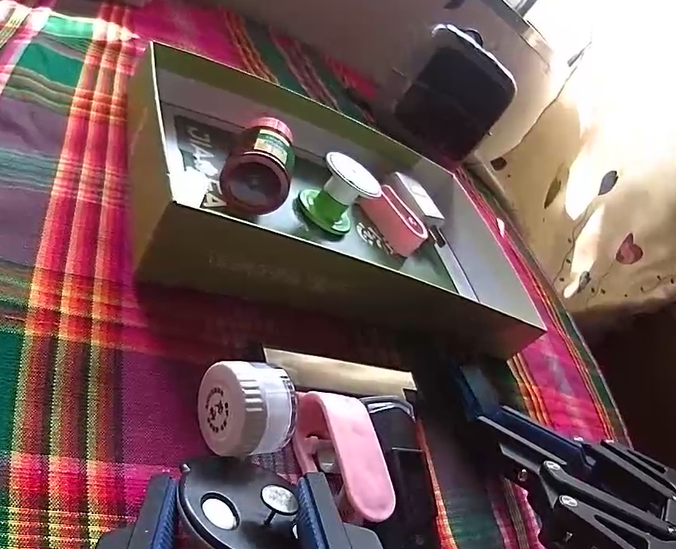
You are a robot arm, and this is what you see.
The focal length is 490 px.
How much distance separates the camera from the black block at (405, 498)?
a. 0.14 meters
b. 0.02 meters
c. 0.03 meters
d. 0.07 meters
a.
what is distance of the white-capped jar at (243, 408) to the camera
a. 0.08 meters
b. 0.12 meters
b.
Which is the more faraway one, point (16, 336) or point (154, 337)?
a. point (154, 337)
b. point (16, 336)
a.
What's the distance to the pink clip at (351, 458) from the camera position?
a. 0.14 meters
b. 0.06 meters
c. 0.04 meters
d. 0.09 meters
a.
